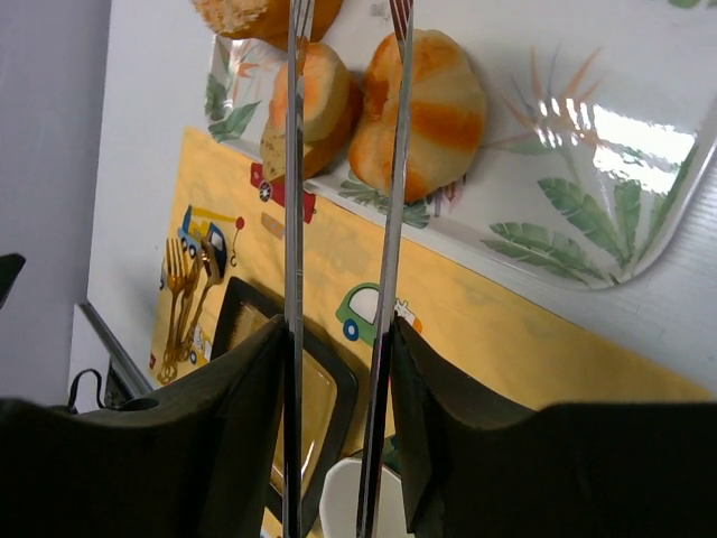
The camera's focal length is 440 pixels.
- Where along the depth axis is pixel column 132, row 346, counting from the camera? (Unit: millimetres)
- ~696 millimetres
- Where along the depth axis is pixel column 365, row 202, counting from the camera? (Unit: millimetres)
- ~351 millimetres
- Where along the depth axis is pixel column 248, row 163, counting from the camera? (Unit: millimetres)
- ~455 millimetres
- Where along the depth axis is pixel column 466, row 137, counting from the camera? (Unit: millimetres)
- ~257 millimetres
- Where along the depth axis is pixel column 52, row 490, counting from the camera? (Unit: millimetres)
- ~39 millimetres
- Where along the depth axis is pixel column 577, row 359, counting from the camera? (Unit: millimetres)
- ~256 millimetres
